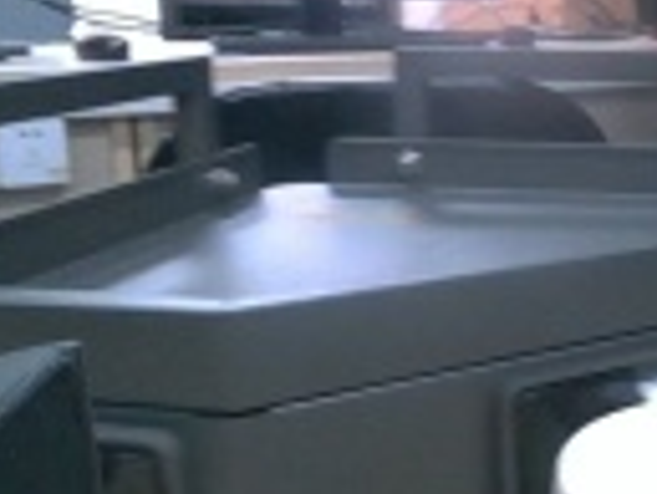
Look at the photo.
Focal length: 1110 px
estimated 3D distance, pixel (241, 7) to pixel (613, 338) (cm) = 184.3
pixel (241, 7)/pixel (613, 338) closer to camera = pixel (613, 338)
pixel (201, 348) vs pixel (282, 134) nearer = pixel (201, 348)
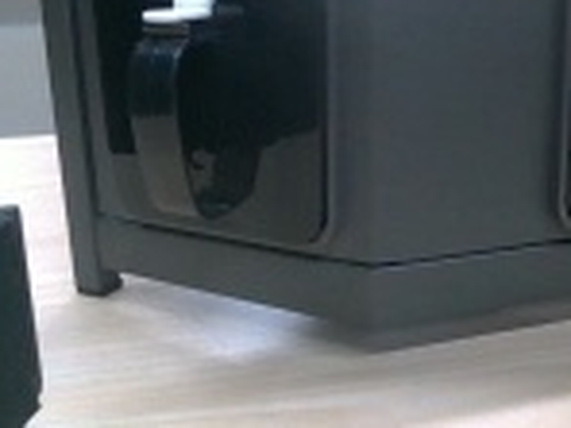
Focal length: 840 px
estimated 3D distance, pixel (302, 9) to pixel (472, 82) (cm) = 5.2
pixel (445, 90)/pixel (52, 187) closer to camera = pixel (445, 90)
